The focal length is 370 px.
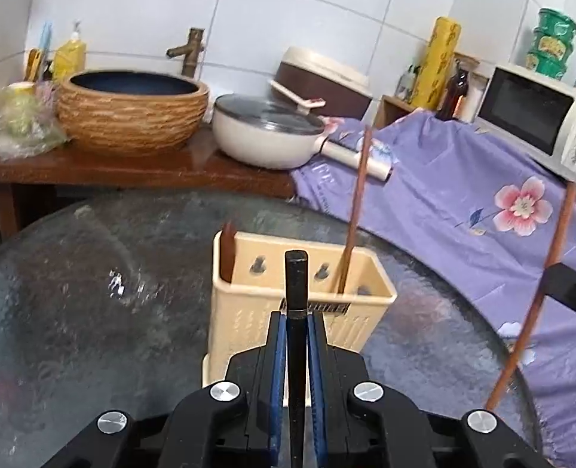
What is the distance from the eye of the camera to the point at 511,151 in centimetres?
87.3

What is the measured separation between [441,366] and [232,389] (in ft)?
1.449

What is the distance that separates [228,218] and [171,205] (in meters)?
0.106

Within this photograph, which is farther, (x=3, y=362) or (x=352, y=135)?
(x=352, y=135)

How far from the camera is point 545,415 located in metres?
0.563

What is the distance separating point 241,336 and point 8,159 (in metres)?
0.691

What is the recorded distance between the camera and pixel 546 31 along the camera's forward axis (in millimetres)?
780

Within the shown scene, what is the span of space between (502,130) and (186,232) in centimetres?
93.5

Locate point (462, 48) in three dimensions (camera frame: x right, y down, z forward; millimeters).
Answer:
(656, -699, 1141)

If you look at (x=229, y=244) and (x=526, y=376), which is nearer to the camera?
(x=229, y=244)

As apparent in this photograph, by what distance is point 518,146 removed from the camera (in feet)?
2.897

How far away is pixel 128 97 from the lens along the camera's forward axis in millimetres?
644

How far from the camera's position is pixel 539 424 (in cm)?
35.5

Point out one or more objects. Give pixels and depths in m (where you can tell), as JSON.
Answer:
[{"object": "black chopstick", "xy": [297, 363], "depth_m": 0.121}, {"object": "round glass bench", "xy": [61, 303]}, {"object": "cream utensil holder", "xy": [264, 309]}]

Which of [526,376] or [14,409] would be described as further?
[526,376]

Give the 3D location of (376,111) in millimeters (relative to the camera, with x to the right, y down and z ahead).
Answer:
(346, -481, 1351)

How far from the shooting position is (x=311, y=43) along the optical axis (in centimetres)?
111.3

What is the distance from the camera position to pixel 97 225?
0.521m
